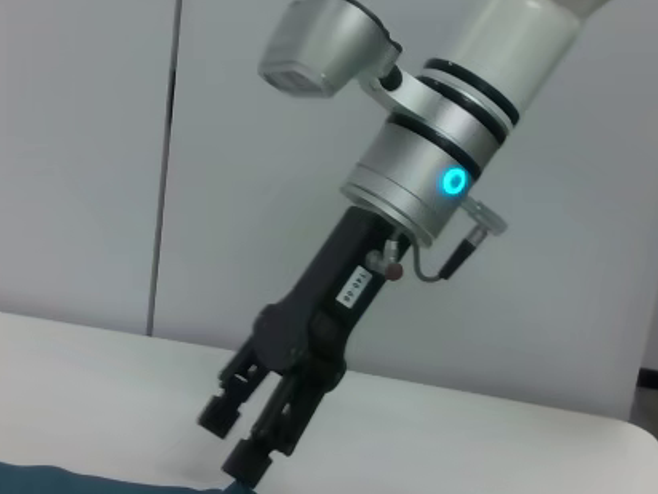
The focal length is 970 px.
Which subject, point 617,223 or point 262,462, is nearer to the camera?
point 262,462

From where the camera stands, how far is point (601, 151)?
0.76 metres

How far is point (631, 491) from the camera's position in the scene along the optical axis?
0.68 meters

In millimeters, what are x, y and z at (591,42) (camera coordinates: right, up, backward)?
(192, 151, -736)

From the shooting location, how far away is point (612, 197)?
765 mm

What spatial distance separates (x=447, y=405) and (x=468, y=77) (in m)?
0.33

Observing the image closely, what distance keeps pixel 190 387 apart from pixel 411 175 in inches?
11.66

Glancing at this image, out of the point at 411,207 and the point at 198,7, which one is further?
the point at 198,7

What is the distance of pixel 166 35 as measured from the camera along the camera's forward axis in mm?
747

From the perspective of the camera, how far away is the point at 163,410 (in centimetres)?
67.7

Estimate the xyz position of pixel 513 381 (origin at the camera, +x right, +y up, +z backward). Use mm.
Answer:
(147, -108, -805)

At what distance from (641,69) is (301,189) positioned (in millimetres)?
267

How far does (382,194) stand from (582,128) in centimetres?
30.6

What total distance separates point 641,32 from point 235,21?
0.30 m

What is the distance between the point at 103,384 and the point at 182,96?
232 mm

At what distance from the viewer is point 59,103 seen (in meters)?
0.77

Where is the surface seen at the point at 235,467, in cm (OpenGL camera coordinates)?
(-5.0, -11.8, -52.3)

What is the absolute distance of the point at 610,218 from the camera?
0.77 meters

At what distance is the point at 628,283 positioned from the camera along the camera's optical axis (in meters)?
0.78

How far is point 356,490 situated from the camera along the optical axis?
61.6 centimetres
